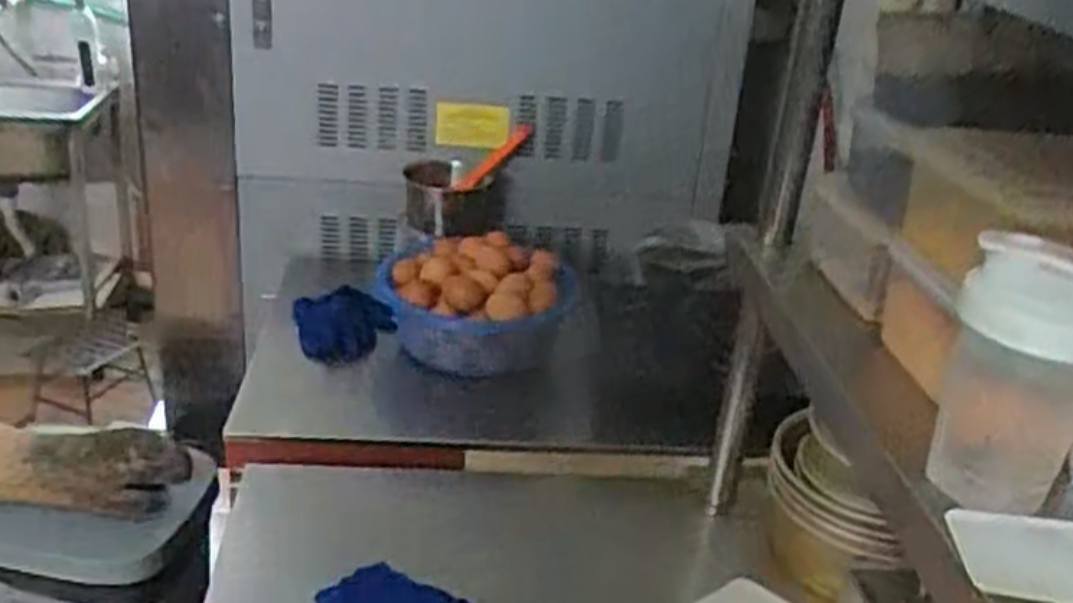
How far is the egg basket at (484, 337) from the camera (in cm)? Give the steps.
Edge pixels: (373, 276), (572, 313)
Actual size ≈ 27.7 cm
Size in the image = √((572 − 373)² + (313 − 276)²) = 202 px
Focal length ≈ 1020 px
Distance = focal length × actual size / size in the image = 1020 × 27.7 / 202 = 139.9 cm
